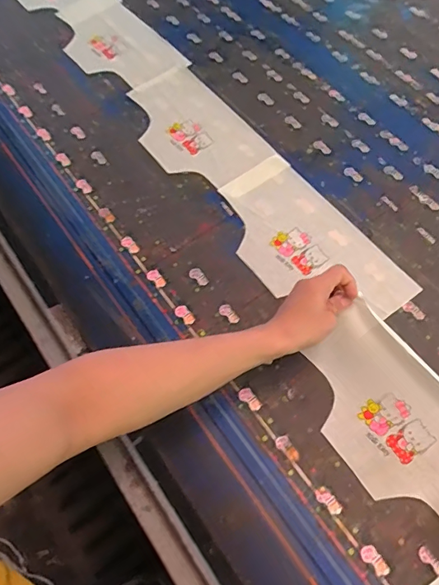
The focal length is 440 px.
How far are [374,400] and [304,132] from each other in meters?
0.479

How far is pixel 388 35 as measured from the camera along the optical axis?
886mm

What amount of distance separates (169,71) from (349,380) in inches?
26.81

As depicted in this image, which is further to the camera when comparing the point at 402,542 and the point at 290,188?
the point at 290,188

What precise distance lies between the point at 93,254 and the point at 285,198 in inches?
11.95

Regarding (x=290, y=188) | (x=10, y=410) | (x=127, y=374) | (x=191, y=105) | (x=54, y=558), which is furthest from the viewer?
(x=191, y=105)

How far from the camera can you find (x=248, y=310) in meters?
0.610

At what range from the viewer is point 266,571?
46.0cm

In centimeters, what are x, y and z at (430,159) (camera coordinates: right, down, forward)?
(34.4, -21.5, 71.2)

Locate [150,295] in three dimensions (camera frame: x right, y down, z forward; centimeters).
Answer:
(-9.9, 0.5, 64.3)

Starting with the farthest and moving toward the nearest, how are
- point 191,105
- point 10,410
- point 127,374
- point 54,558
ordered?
point 191,105 → point 54,558 → point 127,374 → point 10,410

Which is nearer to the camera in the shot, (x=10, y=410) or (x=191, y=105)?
(x=10, y=410)

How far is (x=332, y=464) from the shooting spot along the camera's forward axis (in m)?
0.502

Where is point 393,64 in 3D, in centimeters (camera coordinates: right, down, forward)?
(33.2, -43.1, 84.6)

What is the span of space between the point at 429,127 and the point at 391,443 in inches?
21.43

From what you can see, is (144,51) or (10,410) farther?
(144,51)

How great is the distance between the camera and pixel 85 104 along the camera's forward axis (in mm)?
836

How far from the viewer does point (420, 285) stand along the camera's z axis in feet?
1.974

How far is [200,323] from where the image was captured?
24.13 inches

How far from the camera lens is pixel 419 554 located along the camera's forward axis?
0.446 metres

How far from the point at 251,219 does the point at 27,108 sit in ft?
1.565

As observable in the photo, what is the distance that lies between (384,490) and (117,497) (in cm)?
35.3

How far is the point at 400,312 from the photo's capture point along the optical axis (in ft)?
1.919
